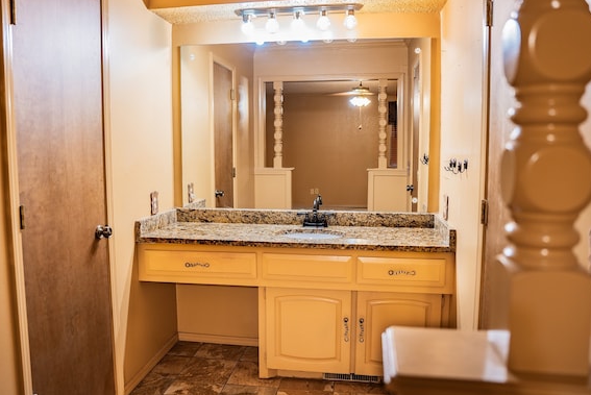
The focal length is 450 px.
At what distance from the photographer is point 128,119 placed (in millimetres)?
2294

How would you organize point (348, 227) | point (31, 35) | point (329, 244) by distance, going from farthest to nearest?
point (348, 227), point (329, 244), point (31, 35)

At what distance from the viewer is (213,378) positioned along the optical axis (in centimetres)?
253

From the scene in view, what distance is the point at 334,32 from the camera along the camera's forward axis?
2.66m

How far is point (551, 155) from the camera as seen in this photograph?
0.48 metres

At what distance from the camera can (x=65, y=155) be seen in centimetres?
183

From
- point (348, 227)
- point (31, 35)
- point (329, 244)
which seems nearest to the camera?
point (31, 35)

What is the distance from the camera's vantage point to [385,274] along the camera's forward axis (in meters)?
2.27

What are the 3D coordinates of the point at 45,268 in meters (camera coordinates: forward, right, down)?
(1.73, -0.96, 0.27)

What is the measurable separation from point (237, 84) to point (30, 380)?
6.54ft

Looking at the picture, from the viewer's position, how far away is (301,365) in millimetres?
2444

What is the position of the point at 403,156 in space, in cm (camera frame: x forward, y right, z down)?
(280, 67, -25)

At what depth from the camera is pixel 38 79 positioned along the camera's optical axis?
1.67 meters

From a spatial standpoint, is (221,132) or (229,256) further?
(221,132)

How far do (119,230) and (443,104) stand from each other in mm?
1833

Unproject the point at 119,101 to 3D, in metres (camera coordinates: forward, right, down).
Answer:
(2.20, -0.85, -0.46)

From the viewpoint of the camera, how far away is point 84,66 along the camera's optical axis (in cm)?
194

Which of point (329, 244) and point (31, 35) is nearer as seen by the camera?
point (31, 35)

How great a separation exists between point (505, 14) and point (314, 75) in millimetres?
1475

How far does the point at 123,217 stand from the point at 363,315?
4.36ft

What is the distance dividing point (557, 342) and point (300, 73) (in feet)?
8.37

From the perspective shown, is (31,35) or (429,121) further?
(429,121)

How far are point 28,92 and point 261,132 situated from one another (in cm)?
152
